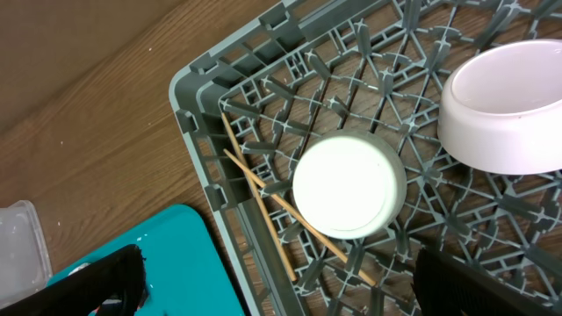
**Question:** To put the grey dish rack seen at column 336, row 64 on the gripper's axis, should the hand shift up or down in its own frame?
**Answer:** Shift up.

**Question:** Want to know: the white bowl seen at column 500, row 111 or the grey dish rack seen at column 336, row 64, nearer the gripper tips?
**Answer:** It's the white bowl.

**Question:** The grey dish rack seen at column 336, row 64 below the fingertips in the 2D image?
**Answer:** No.

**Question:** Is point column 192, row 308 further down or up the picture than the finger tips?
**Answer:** Point column 192, row 308 is further down in the picture.

